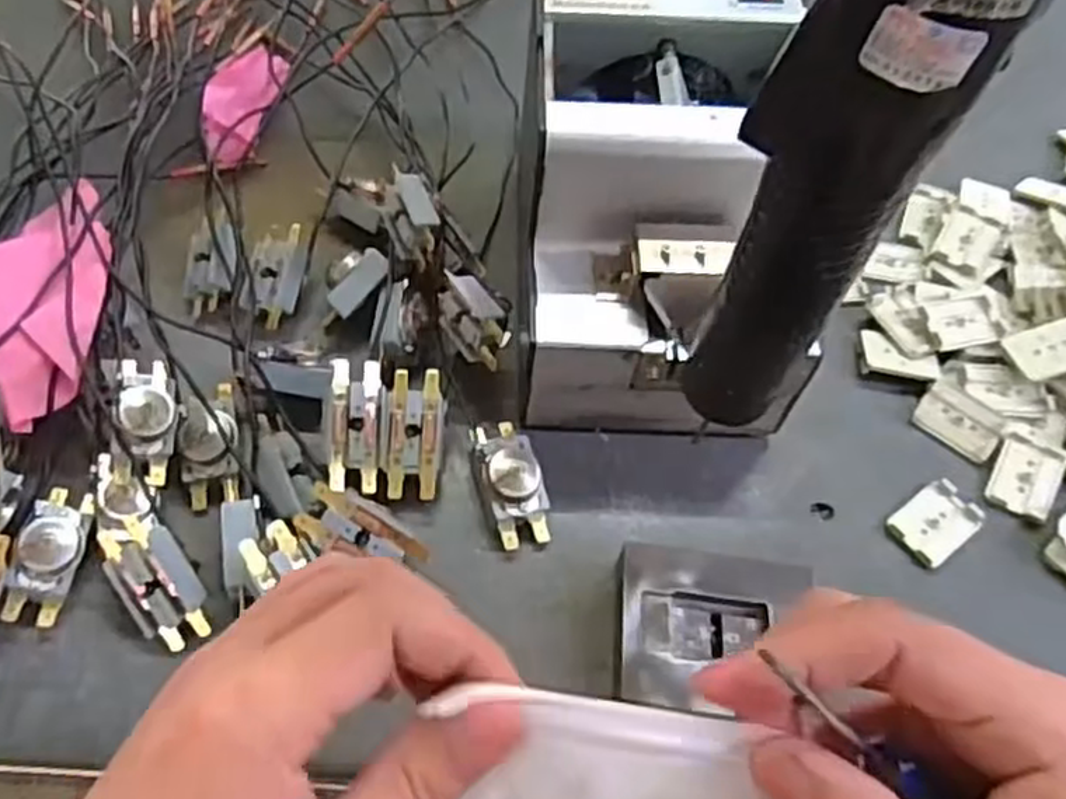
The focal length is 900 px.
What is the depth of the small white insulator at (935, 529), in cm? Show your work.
Edge pixels: (977, 504), (917, 563)
True size ≈ 3.9 cm
Apparent size = √((977 - 917)² + (563 - 504)²) = 84 px
Depth = focal length · true size / apparent size = 900 · 3.9 / 84 = 41.8 cm
